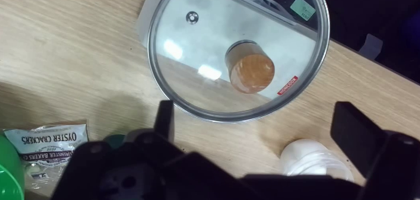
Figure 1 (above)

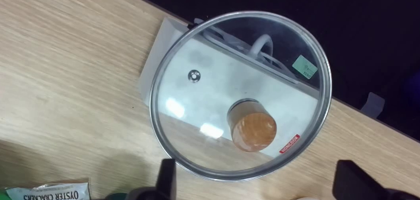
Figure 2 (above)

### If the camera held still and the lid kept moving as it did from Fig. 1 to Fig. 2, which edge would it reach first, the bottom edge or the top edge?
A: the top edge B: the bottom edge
B: the bottom edge

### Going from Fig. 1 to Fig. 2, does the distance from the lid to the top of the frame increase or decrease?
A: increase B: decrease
A: increase

